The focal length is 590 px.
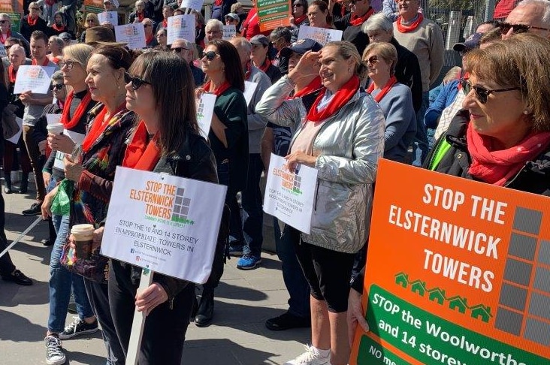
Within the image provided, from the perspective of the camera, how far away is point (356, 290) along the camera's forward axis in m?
2.38

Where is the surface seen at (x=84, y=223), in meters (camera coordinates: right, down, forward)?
(-1.02, 0.22, 3.16)

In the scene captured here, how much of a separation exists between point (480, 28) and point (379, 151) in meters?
2.22

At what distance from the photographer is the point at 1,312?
464cm

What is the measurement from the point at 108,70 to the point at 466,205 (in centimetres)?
231

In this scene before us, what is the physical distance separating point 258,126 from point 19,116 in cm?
425

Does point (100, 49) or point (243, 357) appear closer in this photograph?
point (100, 49)

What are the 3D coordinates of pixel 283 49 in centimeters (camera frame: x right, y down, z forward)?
(6, -97, 430)

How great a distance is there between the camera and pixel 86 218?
316 cm

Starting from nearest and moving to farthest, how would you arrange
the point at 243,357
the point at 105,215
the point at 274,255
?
the point at 105,215 < the point at 243,357 < the point at 274,255

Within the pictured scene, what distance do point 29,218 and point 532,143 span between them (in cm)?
686

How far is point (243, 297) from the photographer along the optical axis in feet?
16.5

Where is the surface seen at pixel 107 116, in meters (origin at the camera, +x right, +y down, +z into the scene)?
(-0.95, -0.37, 3.34)

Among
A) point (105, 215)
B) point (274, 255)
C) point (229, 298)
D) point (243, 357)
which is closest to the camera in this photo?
point (105, 215)

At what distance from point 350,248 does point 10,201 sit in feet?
20.6

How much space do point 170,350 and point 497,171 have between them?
158 centimetres

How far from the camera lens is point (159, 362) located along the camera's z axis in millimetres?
2572

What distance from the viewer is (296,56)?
4.30 m

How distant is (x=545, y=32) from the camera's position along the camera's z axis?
11.2 feet

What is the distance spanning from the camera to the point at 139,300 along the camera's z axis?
7.80 ft

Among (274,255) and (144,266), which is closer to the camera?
(144,266)

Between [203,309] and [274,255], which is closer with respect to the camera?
[203,309]

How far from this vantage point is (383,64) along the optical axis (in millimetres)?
4254
